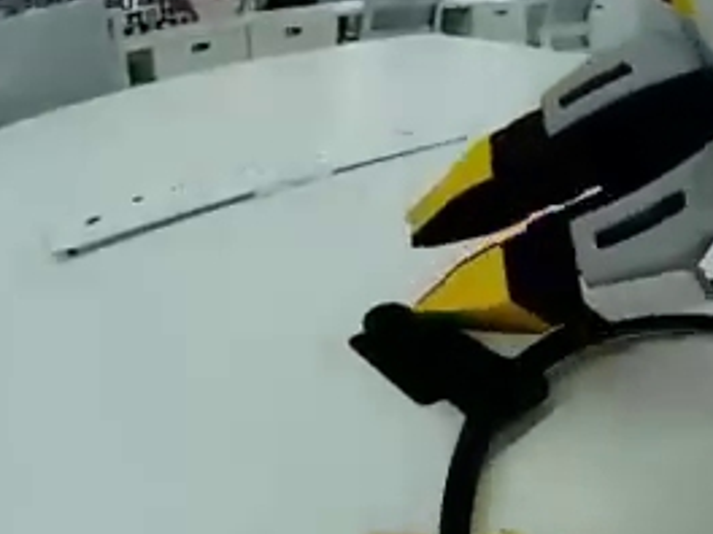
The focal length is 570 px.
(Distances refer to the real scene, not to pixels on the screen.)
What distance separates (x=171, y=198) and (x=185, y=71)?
6.668ft

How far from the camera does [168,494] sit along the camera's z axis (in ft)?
0.477

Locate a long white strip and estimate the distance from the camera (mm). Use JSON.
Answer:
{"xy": [247, 179], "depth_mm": 358}

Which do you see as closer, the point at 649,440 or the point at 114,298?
the point at 649,440

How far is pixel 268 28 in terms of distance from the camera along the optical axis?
2.303 meters

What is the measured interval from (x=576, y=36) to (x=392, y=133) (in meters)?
3.181

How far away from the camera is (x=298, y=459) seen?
0.507ft

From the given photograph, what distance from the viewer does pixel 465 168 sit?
191mm

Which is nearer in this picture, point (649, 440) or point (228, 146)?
point (649, 440)

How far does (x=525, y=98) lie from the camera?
1.718 ft

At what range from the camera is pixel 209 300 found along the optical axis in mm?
236

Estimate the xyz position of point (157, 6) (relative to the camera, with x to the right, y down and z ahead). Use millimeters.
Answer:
(-1746, -2171, 4296)

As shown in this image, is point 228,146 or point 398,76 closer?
point 228,146

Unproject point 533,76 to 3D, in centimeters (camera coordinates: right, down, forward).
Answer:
(20.4, -22.6, 62.5)

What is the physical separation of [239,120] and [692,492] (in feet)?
1.581

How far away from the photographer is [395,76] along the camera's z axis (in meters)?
0.651

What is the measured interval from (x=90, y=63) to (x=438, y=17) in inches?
84.58

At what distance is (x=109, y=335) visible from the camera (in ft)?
0.716
